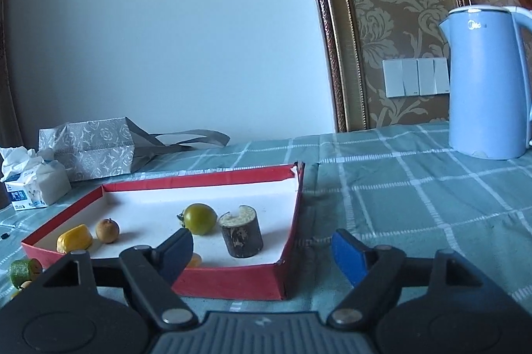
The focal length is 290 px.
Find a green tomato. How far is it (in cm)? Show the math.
Position in the image: (197, 217)
Edge pixels: (187, 207), (210, 231)
Apparent size = √((210 − 187)² + (231 − 207)²) = 33 px
Physical size ≈ 3.4 cm
Distance from the camera = focal length × physical size / apparent size = 290 × 3.4 / 33 = 29.9 cm
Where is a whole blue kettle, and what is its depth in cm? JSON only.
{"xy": [494, 110], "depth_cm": 32.1}
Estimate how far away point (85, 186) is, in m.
0.538
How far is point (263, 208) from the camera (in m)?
0.332
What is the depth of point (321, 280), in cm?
20.6
